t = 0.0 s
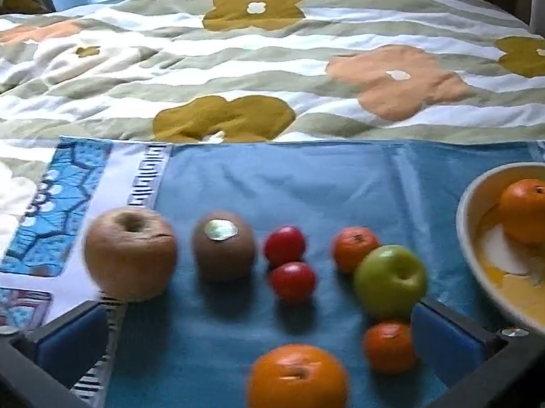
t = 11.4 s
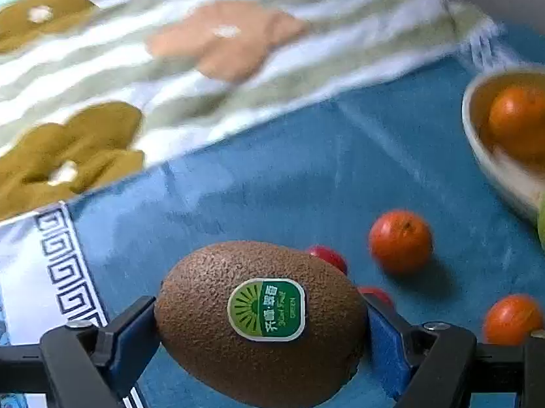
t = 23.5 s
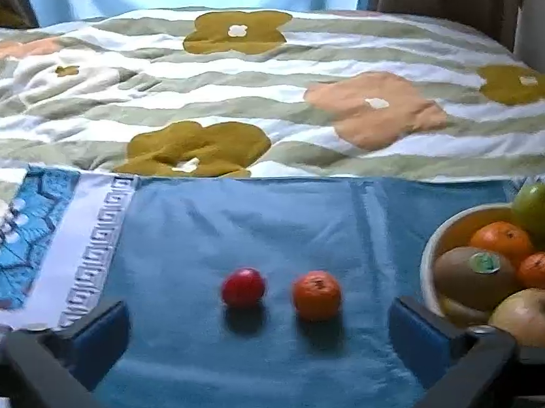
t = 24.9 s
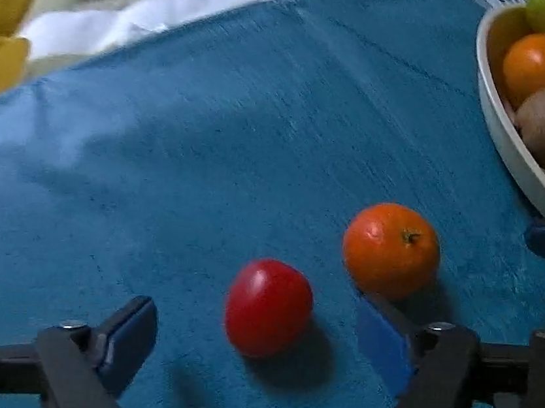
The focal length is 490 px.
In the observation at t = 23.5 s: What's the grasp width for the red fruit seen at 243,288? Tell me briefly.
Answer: 3.3 centimeters or so.
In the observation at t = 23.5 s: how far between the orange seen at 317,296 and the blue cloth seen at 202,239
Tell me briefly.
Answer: roughly 12.8 centimeters
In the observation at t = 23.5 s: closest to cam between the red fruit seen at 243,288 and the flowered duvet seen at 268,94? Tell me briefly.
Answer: It's the red fruit.
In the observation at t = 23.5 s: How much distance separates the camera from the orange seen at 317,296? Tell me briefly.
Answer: About 34.8 centimeters.
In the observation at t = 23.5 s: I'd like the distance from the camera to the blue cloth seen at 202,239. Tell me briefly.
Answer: Around 43.0 centimeters.
